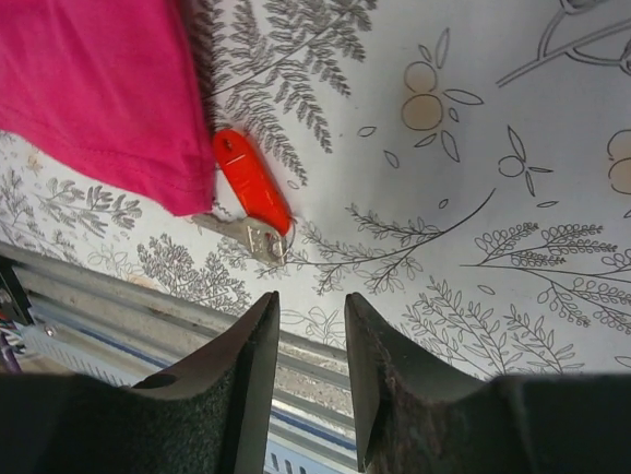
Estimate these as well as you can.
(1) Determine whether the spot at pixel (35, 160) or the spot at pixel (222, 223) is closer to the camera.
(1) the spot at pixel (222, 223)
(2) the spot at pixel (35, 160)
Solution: 1
